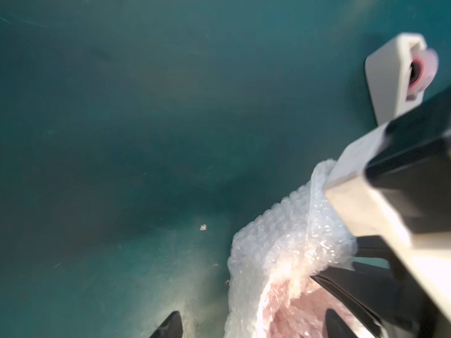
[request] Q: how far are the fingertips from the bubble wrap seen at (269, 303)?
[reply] It measures 6.1 cm.
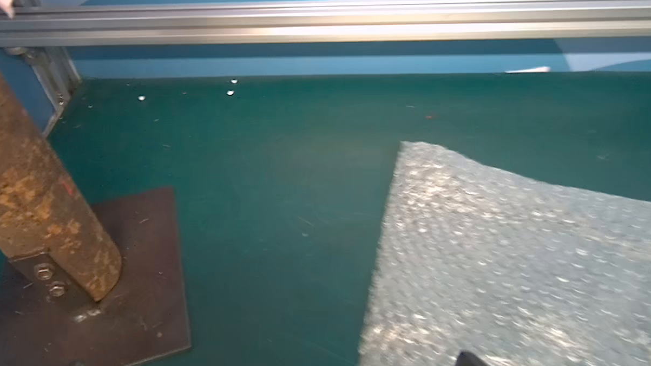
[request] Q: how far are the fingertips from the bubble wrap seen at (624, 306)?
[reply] It measures 28.3 cm.
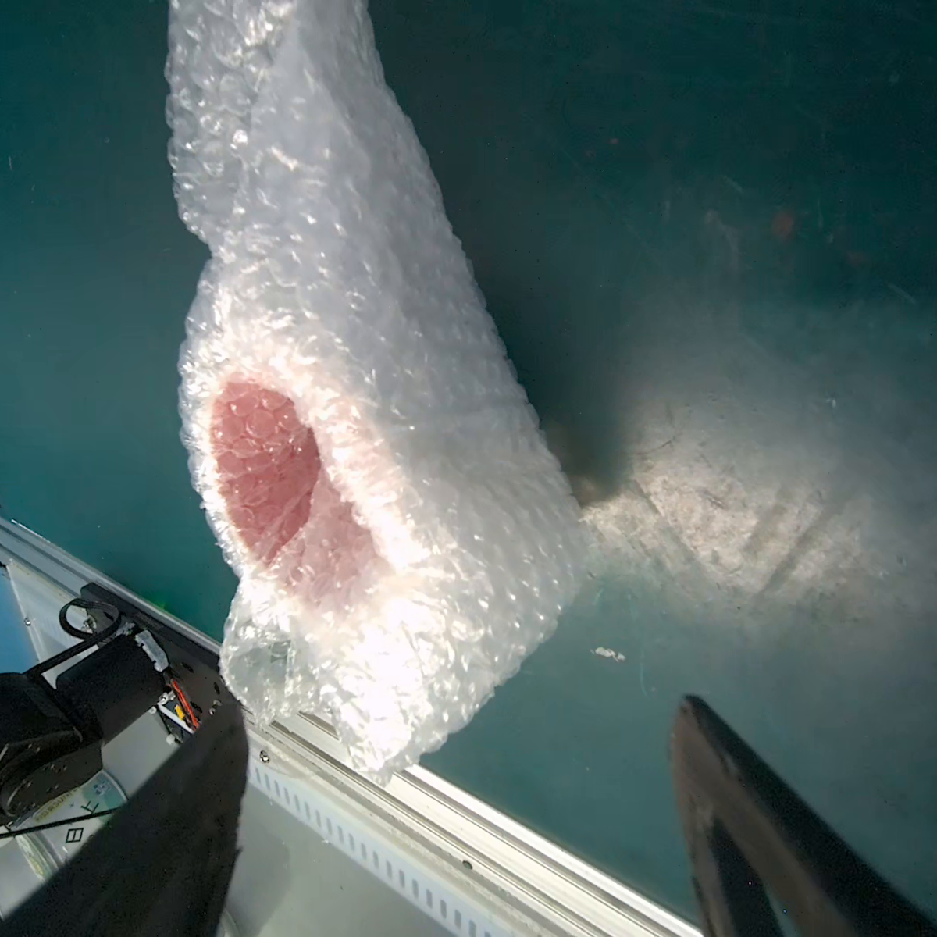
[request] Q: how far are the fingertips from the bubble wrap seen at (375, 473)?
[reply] It measures 6.2 cm.
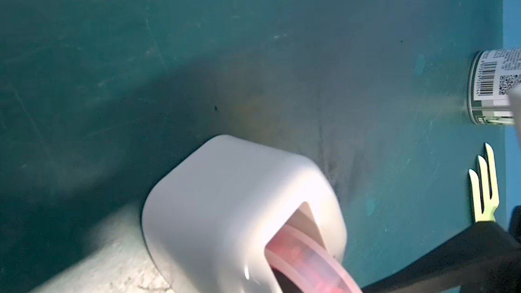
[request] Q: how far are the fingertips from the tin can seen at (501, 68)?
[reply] It measures 34.6 cm.
